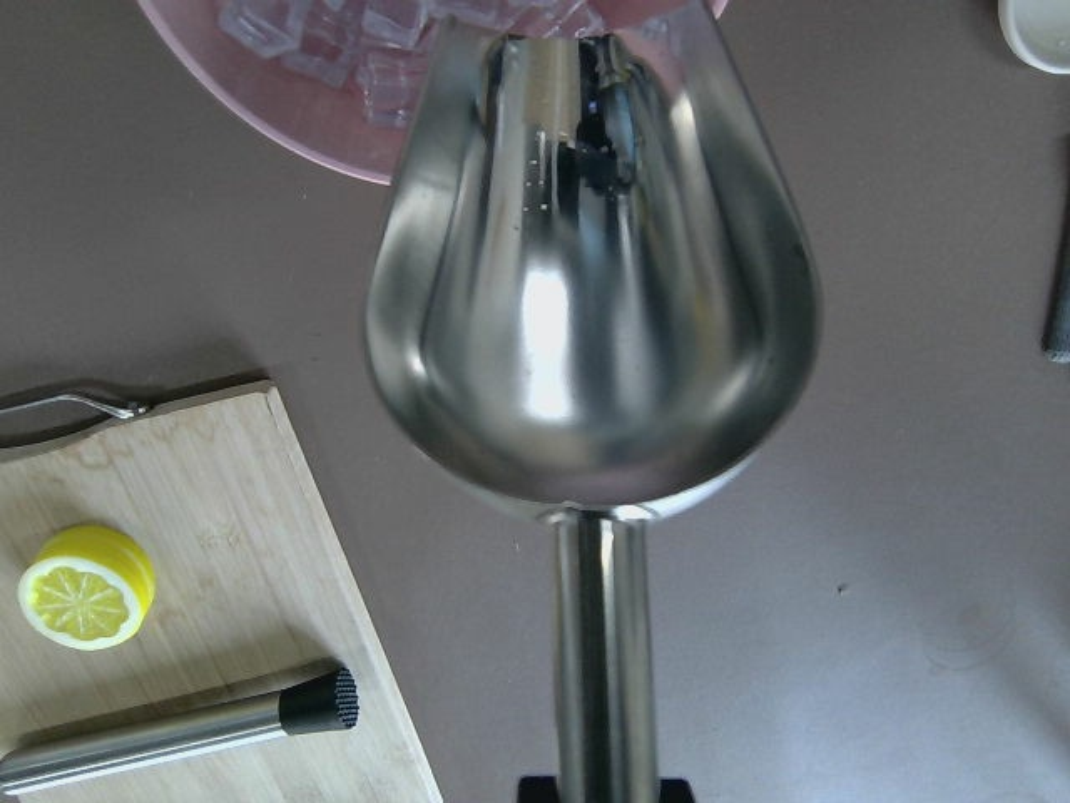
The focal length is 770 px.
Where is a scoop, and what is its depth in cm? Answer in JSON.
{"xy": [592, 300], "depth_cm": 12.0}
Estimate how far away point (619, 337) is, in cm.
11.9
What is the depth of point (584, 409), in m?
0.118
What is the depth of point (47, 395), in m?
0.373
